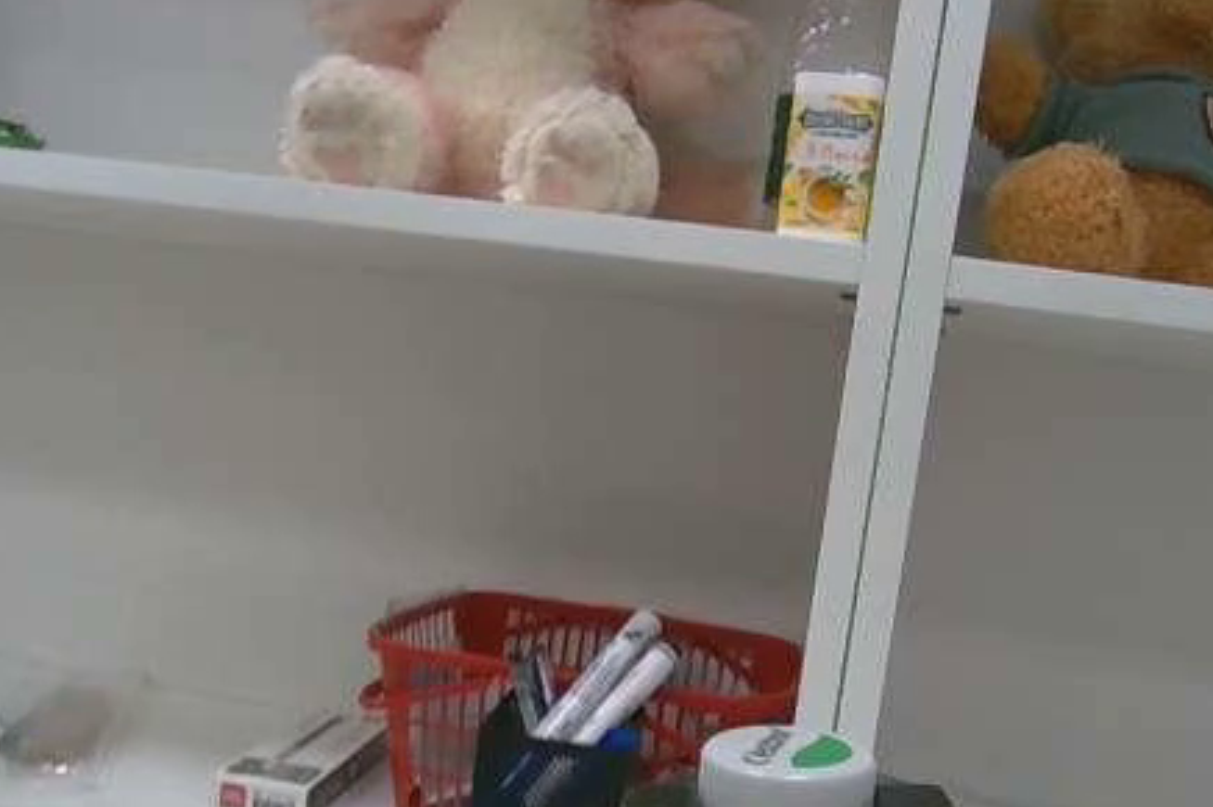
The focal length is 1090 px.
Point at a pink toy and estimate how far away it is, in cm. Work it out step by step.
Pixel: (513, 84)
Edges: (343, 48), (755, 48)
Apparent size = 755 - 343 = 412 px
Physical size ≈ 23.0 cm
Depth = focal length × physical size / apparent size = 1090 × 23.0 / 412 = 60.8 cm
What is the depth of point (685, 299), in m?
0.655
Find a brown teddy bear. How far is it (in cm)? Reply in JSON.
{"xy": [1158, 51], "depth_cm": 57.7}
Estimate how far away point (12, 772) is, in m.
0.621
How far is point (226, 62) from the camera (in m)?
0.748
